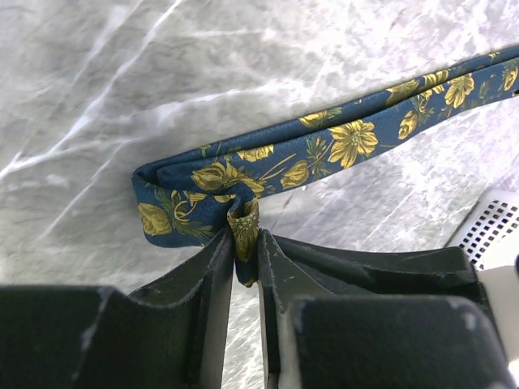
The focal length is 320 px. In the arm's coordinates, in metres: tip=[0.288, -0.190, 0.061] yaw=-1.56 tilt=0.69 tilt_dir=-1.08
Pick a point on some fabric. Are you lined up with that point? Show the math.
Fabric: at (204, 188)
Spot straight below the gripper: (234, 222)
Offset right in the image ~ -0.001 m
Offset up in the image ~ 0.006 m
Image right, in the arm's axes = (cos(yaw), sin(yaw)) = (cos(-1.56), sin(-1.56)) = (0.011, -1.000)
Image up, in the arm's axes = (-sin(yaw), cos(yaw)) = (1.000, 0.011)
Move = offset right * image right + offset up * image up = -0.001 * (0.011, -1.000) + 0.006 * (1.000, 0.011) = (0.006, 0.001) m
New position = tip + move = (0.288, -0.190) + (0.006, 0.001) = (0.294, -0.189) m
Distance to move = sqrt(0.006**2 + 0.001**2) = 0.006 m
Lined up (within 0.02 m)? 0.006 < 0.02, so yes
